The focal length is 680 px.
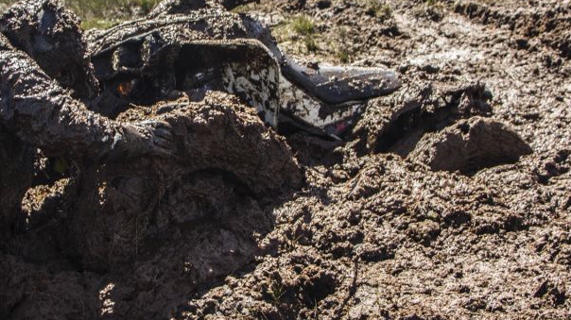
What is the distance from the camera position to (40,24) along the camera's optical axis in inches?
139

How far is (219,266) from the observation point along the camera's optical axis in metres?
3.60

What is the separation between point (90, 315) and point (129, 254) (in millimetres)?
393

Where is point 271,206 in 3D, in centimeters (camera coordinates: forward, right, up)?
(405, -8, -28)

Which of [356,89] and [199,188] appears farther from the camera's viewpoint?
[356,89]

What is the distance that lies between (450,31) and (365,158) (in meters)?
2.82

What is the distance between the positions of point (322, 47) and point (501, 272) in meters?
3.69

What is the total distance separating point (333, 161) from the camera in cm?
460

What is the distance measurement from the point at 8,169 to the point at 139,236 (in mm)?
759

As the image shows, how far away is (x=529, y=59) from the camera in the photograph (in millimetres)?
5820

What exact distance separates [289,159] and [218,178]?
1.62ft

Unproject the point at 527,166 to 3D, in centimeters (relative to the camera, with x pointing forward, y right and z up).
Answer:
(423, 144, -4)

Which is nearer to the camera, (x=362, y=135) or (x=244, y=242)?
(x=244, y=242)

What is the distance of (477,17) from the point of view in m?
7.02

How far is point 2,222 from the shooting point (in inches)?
134

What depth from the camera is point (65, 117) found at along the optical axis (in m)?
3.05

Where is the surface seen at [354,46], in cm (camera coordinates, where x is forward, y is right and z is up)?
(665, 66, 108)

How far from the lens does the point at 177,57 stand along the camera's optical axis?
4295mm

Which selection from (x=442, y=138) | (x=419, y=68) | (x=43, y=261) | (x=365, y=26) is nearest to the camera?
(x=43, y=261)

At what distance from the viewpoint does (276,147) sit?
4.16 meters

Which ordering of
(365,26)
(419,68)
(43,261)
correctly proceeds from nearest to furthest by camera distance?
(43,261), (419,68), (365,26)

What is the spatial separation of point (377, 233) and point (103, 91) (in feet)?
6.18
